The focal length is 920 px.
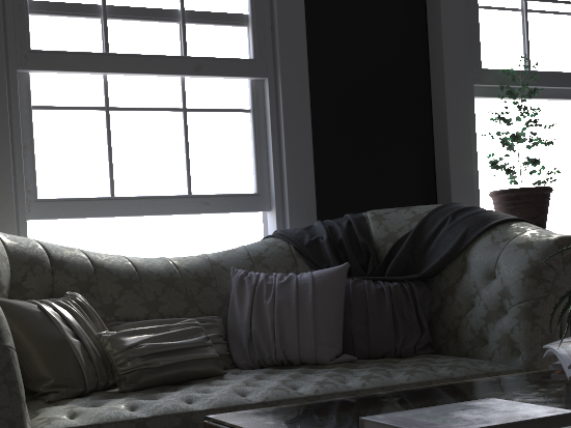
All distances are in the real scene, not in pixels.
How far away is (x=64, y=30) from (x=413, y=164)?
2228mm

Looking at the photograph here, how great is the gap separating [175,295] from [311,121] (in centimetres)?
164

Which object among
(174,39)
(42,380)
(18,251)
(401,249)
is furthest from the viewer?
(174,39)

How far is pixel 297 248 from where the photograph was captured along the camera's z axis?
4.42 meters

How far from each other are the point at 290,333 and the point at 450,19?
259cm

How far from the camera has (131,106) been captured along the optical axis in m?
4.74

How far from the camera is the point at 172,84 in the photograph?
4.87 m

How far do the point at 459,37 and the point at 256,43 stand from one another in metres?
1.35

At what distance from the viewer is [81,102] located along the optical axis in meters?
4.61

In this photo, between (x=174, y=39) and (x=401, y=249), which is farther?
(x=174, y=39)

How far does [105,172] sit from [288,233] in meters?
0.98

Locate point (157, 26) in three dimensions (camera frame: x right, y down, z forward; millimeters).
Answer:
(-663, -966, 4789)

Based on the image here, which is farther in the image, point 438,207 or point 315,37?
point 315,37

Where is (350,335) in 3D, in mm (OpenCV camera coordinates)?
(286, 537, 4076)

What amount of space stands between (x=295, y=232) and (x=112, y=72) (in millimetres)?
1221

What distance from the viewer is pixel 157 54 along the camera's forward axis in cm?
478

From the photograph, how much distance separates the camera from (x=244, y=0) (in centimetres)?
505

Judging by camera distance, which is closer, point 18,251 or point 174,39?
point 18,251

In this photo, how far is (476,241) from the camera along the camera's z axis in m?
4.17

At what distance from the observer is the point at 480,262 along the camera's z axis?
409 cm

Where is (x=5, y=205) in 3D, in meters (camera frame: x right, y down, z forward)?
(-1.32, -0.04, 4.28)

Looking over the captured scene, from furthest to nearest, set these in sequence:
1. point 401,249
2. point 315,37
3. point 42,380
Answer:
point 315,37 > point 401,249 > point 42,380

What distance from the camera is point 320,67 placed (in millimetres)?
5351
